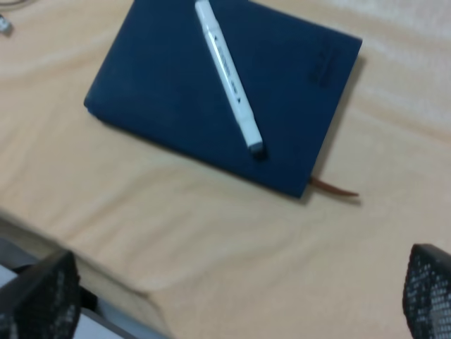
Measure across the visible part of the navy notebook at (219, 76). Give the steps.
Actual span ≈ 20.7 cm
Edge pixels: (117, 36), (331, 120)
Span in pixels = √((331 − 117)² + (120 − 36)²) = 230 px
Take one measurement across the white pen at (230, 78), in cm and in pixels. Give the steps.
Actual span ≈ 1.5 cm
Edge pixels: (222, 82), (238, 76)
Span in pixels = √((238 − 222)² + (82 − 76)²) = 17 px
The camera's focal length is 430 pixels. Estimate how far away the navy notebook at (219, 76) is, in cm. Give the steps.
Distance from the camera = focal length × actual span / span in pixels = 430 × 20.7 / 230 = 38.7 cm
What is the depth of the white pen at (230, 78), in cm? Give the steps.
Distance from the camera = focal length × actual span / span in pixels = 430 × 1.5 / 17 = 37.9 cm
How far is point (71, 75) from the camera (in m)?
0.402
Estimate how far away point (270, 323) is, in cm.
35.4
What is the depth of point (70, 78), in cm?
40.1
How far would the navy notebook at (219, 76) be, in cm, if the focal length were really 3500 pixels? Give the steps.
Distance from the camera = focal length × actual span / span in pixels = 3500 × 20.7 / 230 = 315.0 cm
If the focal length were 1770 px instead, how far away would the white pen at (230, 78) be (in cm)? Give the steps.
Distance from the camera = focal length × actual span / span in pixels = 1770 × 1.5 / 17 = 156.2 cm
